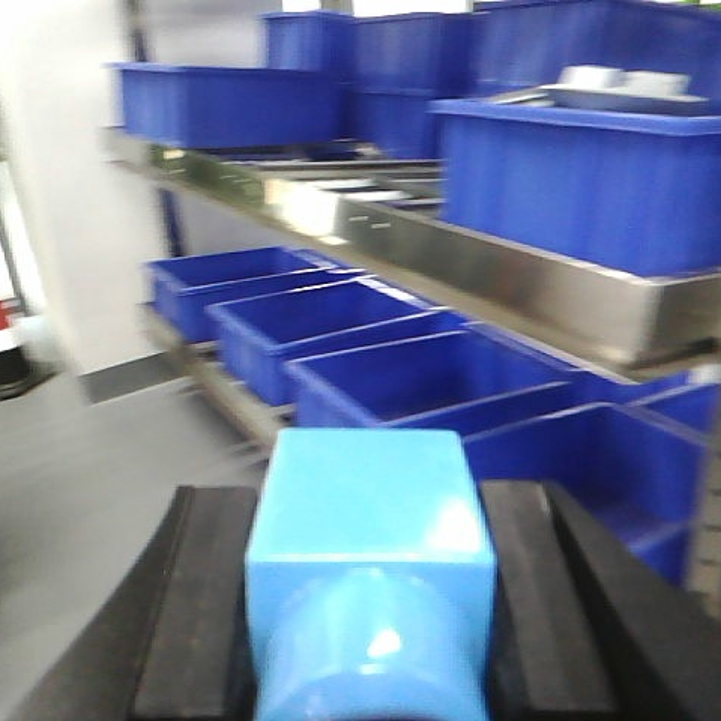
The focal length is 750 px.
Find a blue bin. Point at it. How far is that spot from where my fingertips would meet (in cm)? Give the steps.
Where the fingertips would meet: at (362, 521), depth ≈ 12.0 cm
Blue bin: at (181, 105), depth ≈ 169.3 cm
Ahead = object depth − fingertip depth = 169.3 − 12.0 = 157.3 cm
Right of the fingertips ≈ -40.6 cm
Down from the fingertips ≈ -54.6 cm
Straight-line distance = √(ahead² + right² + down²) = √(157.3² + (-40.6)² + (-54.6)²) = 171.4 cm
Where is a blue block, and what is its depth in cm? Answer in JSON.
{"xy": [371, 562], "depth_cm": 9.1}
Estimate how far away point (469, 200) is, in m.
0.947
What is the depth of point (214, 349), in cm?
206.6
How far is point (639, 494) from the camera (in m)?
1.427
